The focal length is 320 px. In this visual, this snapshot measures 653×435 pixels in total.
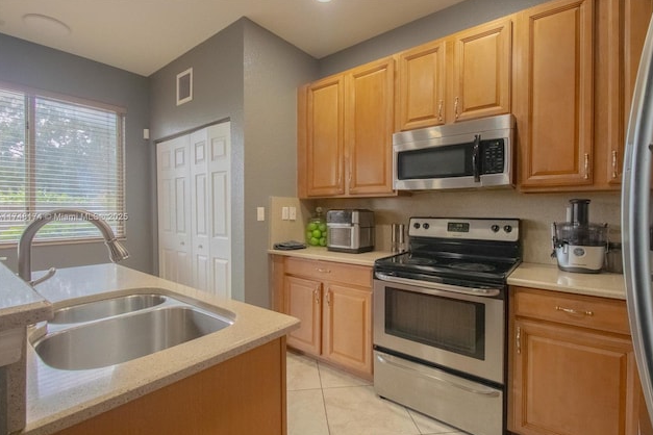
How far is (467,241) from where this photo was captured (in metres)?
2.20

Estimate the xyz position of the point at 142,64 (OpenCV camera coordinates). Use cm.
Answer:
(-186, -155, 322)

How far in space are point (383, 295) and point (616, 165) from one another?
139 centimetres

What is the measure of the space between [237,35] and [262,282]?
1979 mm

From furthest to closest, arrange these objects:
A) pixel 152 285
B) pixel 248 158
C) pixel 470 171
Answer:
pixel 248 158
pixel 470 171
pixel 152 285

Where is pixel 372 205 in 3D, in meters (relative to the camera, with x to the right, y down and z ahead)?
(0.40, -0.11, 2.79)

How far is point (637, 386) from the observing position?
132 cm

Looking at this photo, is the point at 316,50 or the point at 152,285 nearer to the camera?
the point at 152,285

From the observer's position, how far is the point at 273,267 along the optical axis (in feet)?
8.81

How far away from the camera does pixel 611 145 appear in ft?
5.23

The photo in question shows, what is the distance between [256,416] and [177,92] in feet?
10.3

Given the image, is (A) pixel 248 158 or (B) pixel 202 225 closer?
(A) pixel 248 158

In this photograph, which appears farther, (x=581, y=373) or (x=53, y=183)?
(x=53, y=183)

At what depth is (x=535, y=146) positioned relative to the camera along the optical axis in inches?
70.6

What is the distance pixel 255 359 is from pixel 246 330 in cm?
8

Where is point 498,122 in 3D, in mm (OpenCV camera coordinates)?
(991, -550, 1829)

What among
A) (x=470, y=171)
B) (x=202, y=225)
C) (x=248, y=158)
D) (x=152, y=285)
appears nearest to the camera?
(x=152, y=285)

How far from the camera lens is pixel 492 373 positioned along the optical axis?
163 cm

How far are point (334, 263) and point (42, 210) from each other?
8.85 feet

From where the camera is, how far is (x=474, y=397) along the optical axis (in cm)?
168

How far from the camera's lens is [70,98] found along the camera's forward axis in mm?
2997

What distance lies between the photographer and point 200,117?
113 inches

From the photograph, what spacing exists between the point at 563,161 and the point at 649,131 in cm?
133
